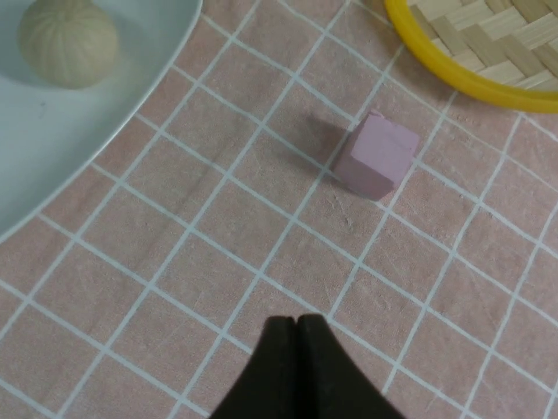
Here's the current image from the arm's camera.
Query: please estimate depth for point (139, 136)
Give it in meters. Reply in plain English.
Result: The z-distance from the camera to point (139, 136) is 0.313 metres.
Query: What's the depth of point (399, 39) in this frame, in meters? Reply in plain English.
Result: The estimated depth of point (399, 39) from the camera is 0.368 metres.
Query: What is the distance between the camera and point (36, 116), in meters? Reply in plain English.
Result: Measured from the camera, point (36, 116) is 0.298 metres away.
